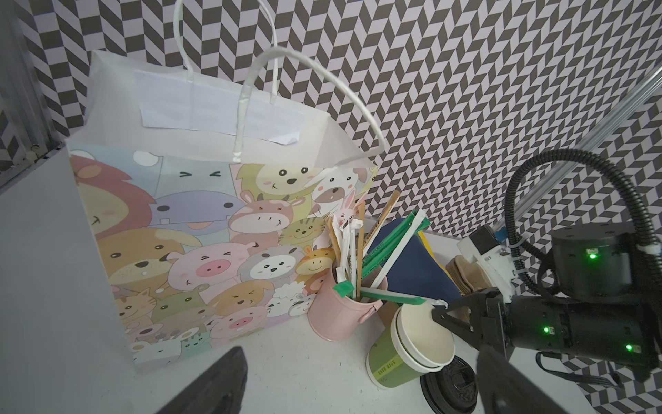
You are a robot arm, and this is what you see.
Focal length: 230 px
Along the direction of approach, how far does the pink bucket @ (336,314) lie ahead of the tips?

18.0 cm

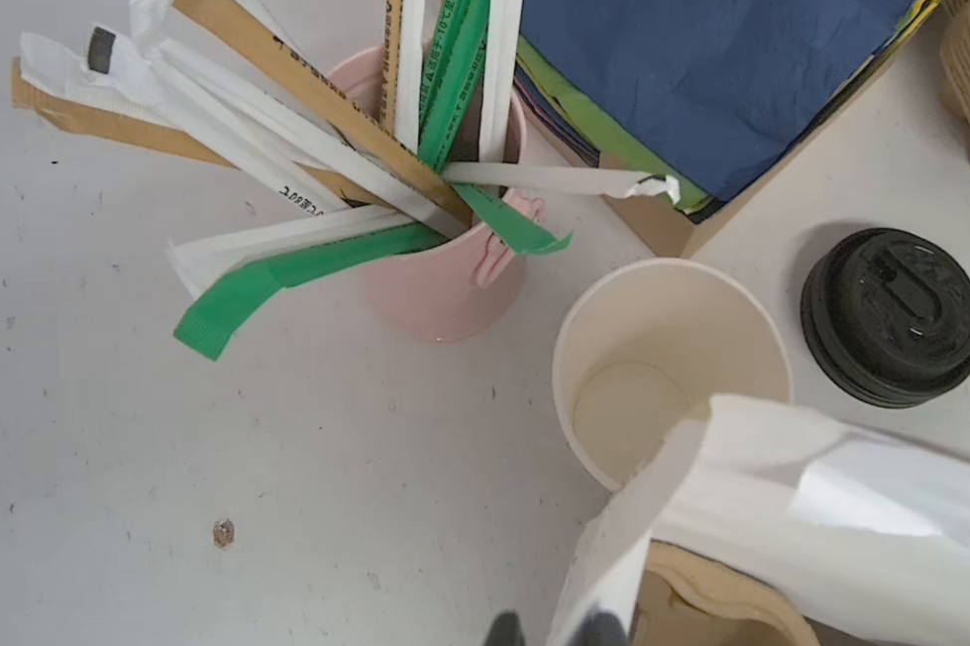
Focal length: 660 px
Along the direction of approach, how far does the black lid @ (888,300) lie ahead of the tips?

23.4 cm

